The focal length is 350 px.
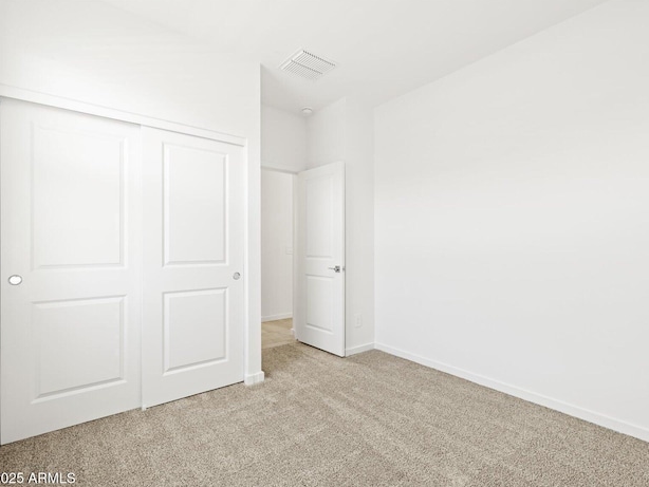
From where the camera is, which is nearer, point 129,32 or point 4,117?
point 4,117

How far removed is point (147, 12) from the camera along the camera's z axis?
93.7 inches

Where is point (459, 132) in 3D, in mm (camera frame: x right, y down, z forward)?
(1209, -993, 3090)

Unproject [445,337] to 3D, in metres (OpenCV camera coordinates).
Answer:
(1.12, 0.87, 3.18)

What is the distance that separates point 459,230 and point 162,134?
2.54m

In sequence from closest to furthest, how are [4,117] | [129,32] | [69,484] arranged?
1. [69,484]
2. [4,117]
3. [129,32]

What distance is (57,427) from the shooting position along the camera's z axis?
212 centimetres

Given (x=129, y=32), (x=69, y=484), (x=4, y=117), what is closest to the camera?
(x=69, y=484)

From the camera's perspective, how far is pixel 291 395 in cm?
262

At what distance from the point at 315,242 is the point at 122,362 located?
220cm

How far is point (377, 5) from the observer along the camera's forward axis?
2.31 metres

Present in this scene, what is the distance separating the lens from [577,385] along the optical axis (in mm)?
2310

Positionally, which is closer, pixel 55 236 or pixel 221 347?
pixel 55 236

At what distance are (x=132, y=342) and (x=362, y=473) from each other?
1.72 metres

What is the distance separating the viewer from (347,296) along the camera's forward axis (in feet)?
12.1

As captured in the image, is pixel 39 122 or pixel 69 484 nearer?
pixel 69 484

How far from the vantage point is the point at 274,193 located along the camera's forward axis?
559 centimetres

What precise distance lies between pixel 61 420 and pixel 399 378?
242cm

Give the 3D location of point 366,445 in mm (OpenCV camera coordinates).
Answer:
(239, 1151, 1951)

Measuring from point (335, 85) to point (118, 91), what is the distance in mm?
1910

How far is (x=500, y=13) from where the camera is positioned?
2.36 meters

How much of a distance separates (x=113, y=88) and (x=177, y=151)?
20.9 inches

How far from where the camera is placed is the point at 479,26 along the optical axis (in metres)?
2.50
